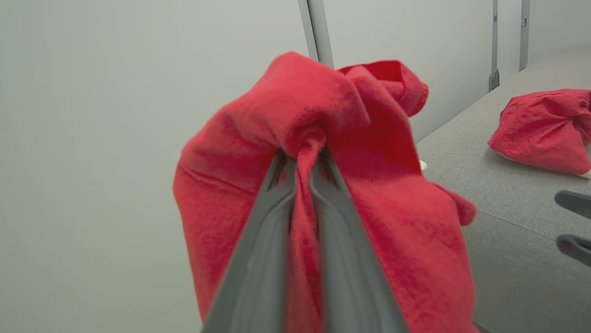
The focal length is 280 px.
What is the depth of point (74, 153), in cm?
43.9
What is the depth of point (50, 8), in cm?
39.4
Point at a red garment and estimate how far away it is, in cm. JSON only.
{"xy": [552, 120], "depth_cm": 42.3}
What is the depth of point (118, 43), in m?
0.45
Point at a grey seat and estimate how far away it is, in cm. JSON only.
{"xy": [549, 300], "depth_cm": 35.5}
